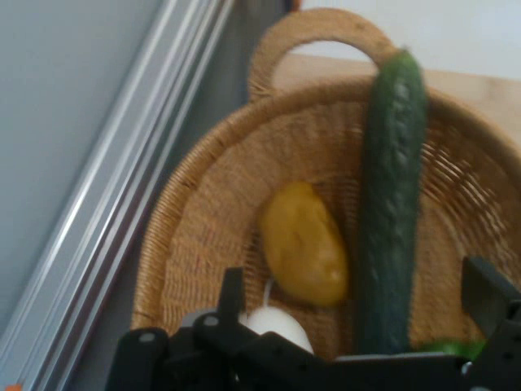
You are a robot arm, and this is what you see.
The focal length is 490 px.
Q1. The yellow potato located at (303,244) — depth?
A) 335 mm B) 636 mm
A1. A)

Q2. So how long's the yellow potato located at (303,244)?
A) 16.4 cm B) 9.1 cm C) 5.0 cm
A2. B)

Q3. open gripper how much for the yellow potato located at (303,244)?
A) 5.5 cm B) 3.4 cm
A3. A)

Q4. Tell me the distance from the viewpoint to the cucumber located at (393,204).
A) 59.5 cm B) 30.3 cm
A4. B)

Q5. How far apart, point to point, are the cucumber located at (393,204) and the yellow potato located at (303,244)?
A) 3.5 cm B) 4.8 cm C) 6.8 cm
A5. C)

